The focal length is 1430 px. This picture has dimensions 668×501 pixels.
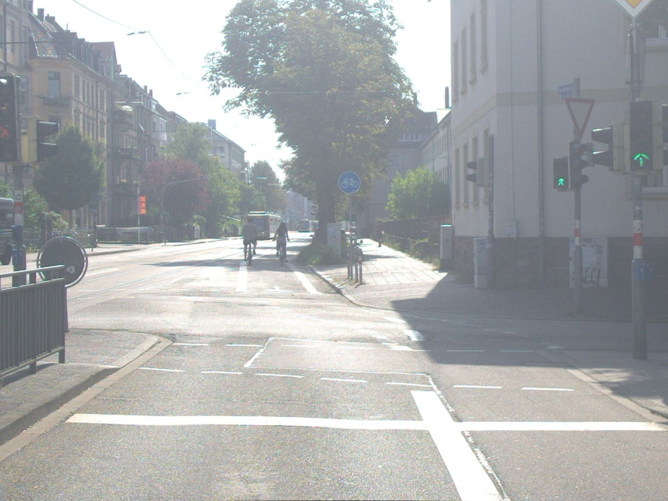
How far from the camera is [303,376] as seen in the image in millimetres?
15091

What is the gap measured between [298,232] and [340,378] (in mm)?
38161

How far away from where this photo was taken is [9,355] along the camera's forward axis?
11.9m

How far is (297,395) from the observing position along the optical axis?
13358 millimetres

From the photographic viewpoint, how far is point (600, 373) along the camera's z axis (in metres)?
15.9

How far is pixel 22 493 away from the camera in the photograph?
8134mm

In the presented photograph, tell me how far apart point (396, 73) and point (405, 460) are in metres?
51.5

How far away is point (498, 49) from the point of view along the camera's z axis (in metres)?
32.9

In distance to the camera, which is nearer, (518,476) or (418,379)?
(518,476)

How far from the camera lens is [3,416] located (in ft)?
35.1

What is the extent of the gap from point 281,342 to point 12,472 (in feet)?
32.6

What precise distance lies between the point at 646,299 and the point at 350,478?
19.0 meters

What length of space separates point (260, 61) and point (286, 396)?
54910 mm

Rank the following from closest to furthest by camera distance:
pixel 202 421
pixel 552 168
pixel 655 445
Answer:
pixel 655 445
pixel 202 421
pixel 552 168

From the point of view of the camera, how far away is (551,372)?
15911 millimetres

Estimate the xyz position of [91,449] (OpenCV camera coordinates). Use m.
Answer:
(-1.69, 1.37, 9.96)

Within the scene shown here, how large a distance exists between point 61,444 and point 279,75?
5636 cm

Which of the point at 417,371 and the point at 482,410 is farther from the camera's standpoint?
the point at 417,371

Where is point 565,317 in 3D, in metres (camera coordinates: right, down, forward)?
(4.05, 1.17, 25.07)

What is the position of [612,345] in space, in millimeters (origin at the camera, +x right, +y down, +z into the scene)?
(3705, 1249, 19050)

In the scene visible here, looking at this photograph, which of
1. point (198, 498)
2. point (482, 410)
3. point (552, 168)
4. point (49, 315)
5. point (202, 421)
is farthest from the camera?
point (552, 168)

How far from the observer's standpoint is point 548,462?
31.7 ft

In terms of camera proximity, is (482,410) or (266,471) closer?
(266,471)
